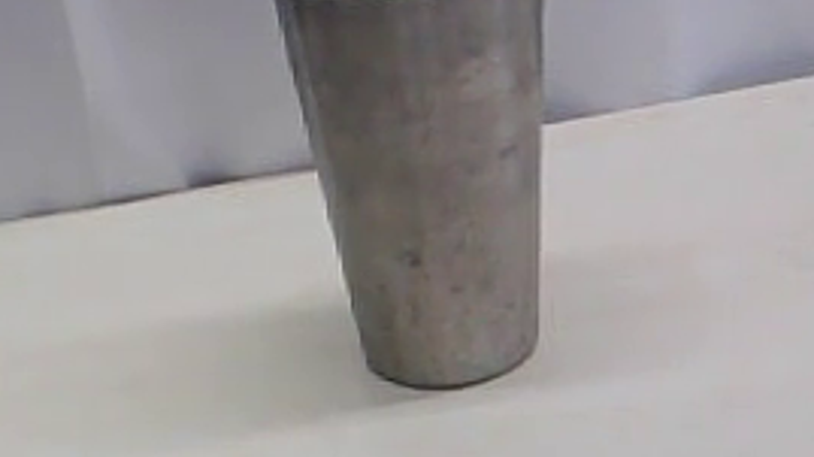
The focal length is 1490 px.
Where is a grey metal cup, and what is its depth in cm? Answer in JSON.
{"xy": [407, 1], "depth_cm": 42.8}
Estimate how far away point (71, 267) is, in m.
0.650
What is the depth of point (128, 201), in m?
0.701
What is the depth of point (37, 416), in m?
0.546
